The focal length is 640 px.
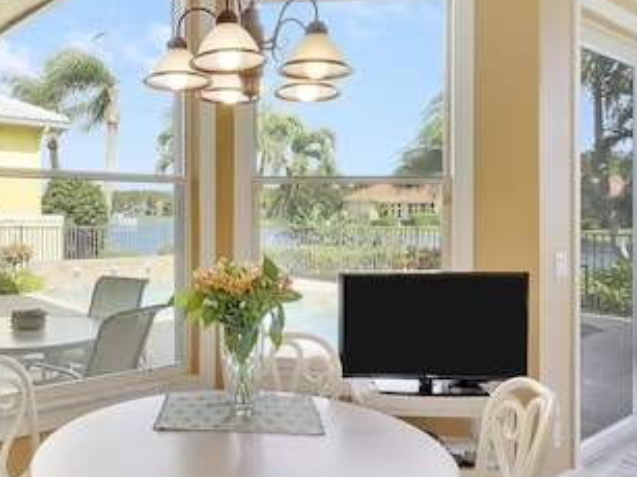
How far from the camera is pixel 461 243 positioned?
3088mm

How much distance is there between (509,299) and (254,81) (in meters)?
1.51

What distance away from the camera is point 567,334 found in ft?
11.3

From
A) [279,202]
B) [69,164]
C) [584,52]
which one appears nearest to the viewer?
[69,164]

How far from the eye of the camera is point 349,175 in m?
3.09

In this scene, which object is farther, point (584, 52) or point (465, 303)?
point (584, 52)

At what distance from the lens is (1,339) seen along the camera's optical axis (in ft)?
7.57

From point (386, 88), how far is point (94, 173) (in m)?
1.43

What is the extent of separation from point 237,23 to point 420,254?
1715 millimetres

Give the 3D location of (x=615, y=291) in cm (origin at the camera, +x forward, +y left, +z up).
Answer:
(428, -172, -31)

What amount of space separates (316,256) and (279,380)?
62 centimetres

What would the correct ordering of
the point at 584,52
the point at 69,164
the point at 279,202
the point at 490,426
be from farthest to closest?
the point at 584,52, the point at 279,202, the point at 69,164, the point at 490,426

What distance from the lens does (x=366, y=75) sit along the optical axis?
3088 millimetres

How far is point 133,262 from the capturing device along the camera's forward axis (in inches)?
109

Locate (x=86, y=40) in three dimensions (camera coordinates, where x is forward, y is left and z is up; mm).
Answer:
(2557, 988, 850)

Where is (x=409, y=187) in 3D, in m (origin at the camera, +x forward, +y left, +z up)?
(3.11, -0.40, 0.24)

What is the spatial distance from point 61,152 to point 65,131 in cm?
9

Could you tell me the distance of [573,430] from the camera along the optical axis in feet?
11.5

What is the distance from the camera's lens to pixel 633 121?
4.46 metres

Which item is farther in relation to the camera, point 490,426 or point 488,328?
point 488,328

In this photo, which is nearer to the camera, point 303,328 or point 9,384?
point 9,384

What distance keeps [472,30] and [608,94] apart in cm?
153

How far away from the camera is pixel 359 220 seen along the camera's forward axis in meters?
3.10
